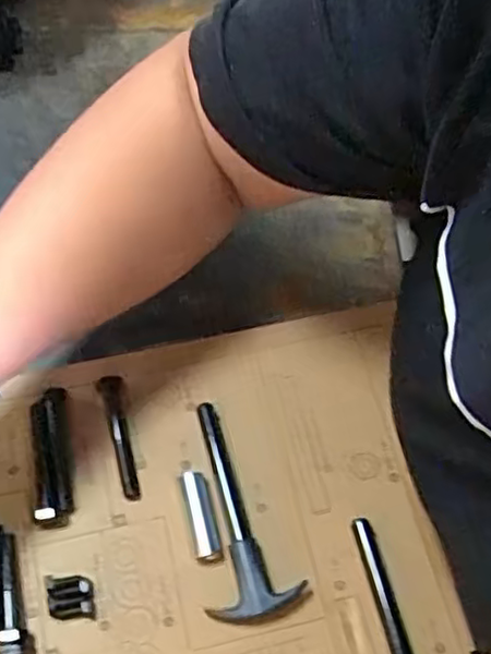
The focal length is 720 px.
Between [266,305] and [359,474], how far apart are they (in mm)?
138

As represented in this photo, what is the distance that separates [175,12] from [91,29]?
74mm

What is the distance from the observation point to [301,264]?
51.8 cm

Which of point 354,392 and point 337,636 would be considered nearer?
point 337,636

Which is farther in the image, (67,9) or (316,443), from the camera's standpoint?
(67,9)

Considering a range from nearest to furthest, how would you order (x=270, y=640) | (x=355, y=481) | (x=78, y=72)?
(x=270, y=640)
(x=355, y=481)
(x=78, y=72)

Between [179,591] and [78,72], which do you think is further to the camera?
[78,72]

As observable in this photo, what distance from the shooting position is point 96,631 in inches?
15.20

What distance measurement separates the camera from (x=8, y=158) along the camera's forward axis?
57.7 cm

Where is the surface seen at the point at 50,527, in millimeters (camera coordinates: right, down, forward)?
(-114, 117, 413)

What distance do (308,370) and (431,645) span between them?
7.09 inches

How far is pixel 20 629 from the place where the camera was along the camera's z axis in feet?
1.256

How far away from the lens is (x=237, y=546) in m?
0.403

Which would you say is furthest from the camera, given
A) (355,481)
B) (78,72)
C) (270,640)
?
(78,72)

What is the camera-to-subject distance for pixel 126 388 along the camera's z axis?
449mm

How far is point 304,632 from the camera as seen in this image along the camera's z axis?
388 mm

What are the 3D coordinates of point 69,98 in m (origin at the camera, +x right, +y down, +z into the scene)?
(-0.141, -0.181, 0.592)

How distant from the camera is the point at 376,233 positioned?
0.521 m

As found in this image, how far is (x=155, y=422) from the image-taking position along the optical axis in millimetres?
446

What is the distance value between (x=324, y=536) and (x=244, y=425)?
0.084m

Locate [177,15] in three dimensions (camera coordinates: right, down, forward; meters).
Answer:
(-0.058, -0.265, 0.639)

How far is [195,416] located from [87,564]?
0.109m
